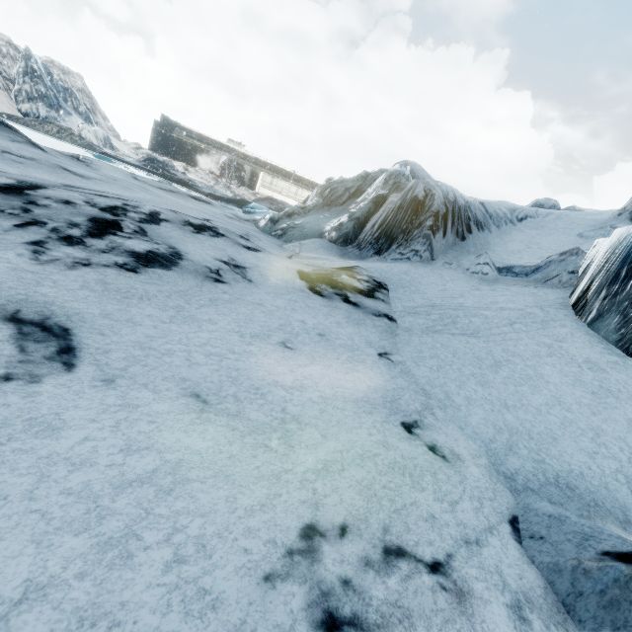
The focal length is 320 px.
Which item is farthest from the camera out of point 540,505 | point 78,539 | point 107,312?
point 107,312

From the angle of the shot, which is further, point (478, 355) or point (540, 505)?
point (478, 355)

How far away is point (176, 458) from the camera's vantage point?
1411 mm

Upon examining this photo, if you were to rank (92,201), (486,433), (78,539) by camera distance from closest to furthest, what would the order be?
(78,539) < (486,433) < (92,201)

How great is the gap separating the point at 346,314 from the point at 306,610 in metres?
3.49

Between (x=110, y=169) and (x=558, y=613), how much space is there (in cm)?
1630

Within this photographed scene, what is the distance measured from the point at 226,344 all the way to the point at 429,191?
8.00 m

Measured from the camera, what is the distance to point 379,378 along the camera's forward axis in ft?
9.64

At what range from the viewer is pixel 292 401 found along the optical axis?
2.17 m

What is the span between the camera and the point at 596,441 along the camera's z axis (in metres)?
2.48

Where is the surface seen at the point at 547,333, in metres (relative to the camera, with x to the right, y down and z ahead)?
(3.19, 0.24, 4.36)

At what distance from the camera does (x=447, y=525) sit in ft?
5.09

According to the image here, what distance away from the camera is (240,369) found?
2316 millimetres

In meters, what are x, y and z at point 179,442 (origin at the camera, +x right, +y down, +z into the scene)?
(-0.65, 0.60, 1.49)

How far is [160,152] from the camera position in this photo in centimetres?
4019

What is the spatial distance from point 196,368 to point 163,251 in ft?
6.92

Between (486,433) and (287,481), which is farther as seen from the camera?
(486,433)

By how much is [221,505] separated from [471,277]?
7077 millimetres

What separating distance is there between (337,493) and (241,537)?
52 cm

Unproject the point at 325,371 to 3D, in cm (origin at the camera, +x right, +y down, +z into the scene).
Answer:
(8, 48, 274)

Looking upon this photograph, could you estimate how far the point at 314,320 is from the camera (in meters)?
3.80

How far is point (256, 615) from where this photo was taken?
38.1 inches

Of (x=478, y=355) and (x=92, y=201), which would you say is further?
(x=92, y=201)
